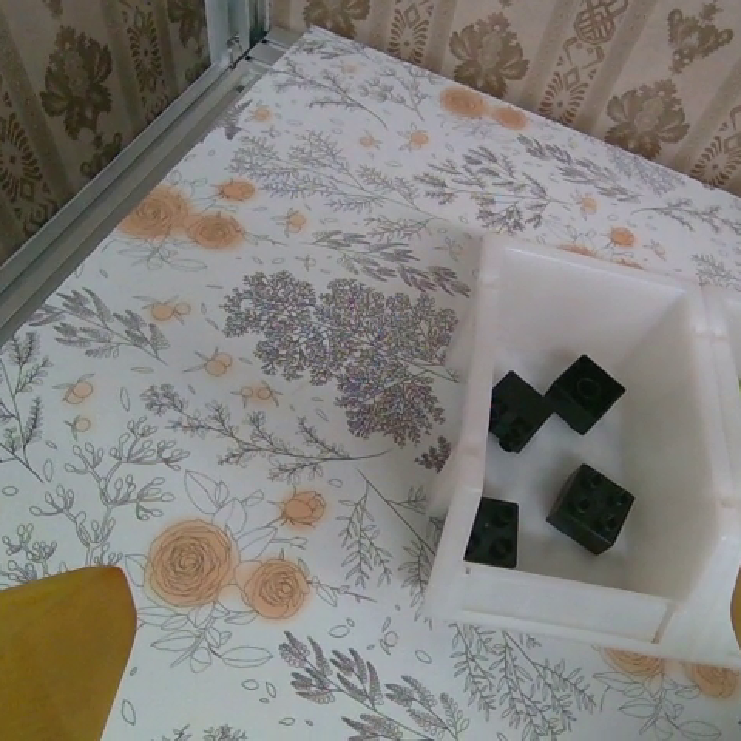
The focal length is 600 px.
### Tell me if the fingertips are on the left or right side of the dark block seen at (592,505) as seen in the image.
left

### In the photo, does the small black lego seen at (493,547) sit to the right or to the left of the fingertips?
right

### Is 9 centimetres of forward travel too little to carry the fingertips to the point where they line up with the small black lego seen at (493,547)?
Yes.

